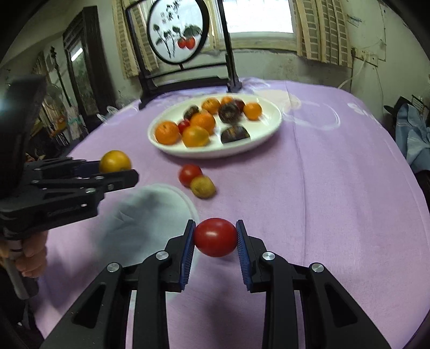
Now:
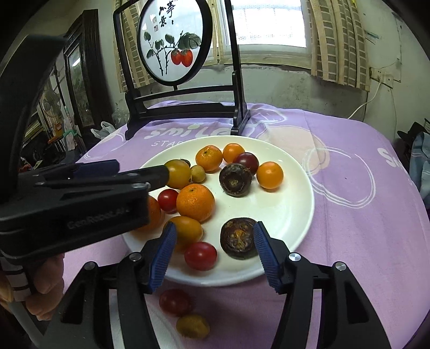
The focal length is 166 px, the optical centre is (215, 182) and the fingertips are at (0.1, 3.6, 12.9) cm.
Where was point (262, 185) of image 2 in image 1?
[247, 116]
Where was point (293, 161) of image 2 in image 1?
[270, 103]
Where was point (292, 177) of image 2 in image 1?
[269, 111]
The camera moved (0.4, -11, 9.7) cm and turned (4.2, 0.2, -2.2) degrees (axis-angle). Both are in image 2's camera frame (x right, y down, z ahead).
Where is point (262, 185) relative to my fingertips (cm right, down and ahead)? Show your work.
Match in image 1: (247, 116)
Lens distortion: too large to triangulate
Depth by eye ≈ 21.8 cm
Right of the camera ≈ 6.3 cm
Down from the camera ≈ 0.3 cm
Offset = (right, down, depth) - fingertips = (6.3, 0.3, 21.8) - (0.1, 3.6, 12.9) = (6.2, -3.3, 8.9) cm
Is that point where the fingertips would close? no
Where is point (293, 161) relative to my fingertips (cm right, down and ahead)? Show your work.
Match in image 1: (270, 103)
Lens distortion: too large to triangulate
Depth by eye ≈ 22.4 cm
Right of the camera ≈ 11.3 cm
Down from the camera ≈ -3.2 cm
Offset = (right, down, depth) - fingertips = (11.3, -3.2, 22.4) - (0.1, 3.6, 12.9) = (11.2, -6.8, 9.5) cm
Is that point where the fingertips would close? no
